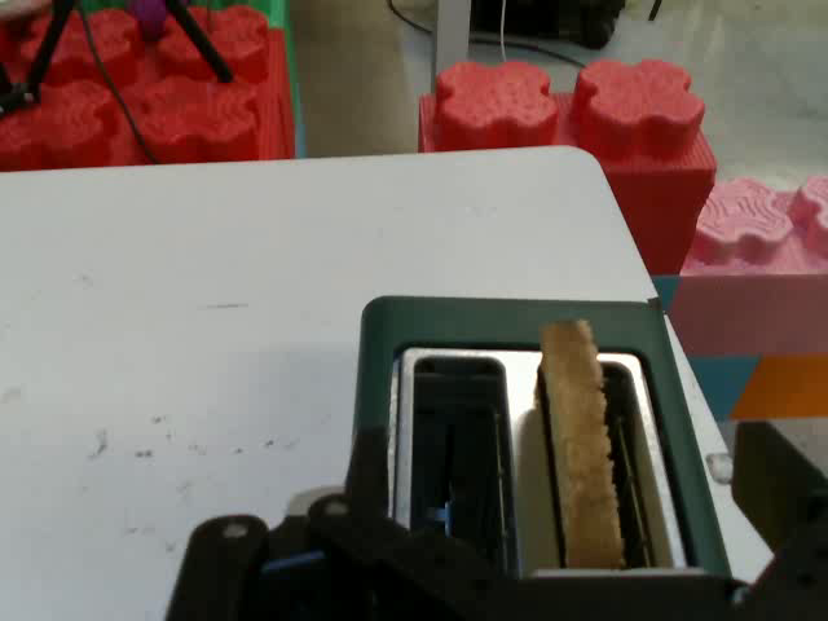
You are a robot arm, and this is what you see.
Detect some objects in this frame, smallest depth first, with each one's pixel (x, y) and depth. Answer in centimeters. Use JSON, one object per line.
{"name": "bread slice", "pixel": [572, 374], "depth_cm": 23.9}
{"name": "black tripod", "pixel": [13, 97], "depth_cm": 79.5}
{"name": "red toy block", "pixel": [71, 126], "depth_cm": 79.5}
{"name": "red toy block", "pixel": [641, 122], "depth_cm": 80.0}
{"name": "red toy block", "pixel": [118, 40], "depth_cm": 89.5}
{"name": "red toy block", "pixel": [238, 32], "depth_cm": 94.3}
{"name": "pink toy block", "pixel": [754, 271], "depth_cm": 94.7}
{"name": "blue block", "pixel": [666, 286], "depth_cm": 95.1}
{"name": "blue block", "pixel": [722, 381], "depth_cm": 110.9}
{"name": "orange block", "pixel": [779, 386], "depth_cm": 112.7}

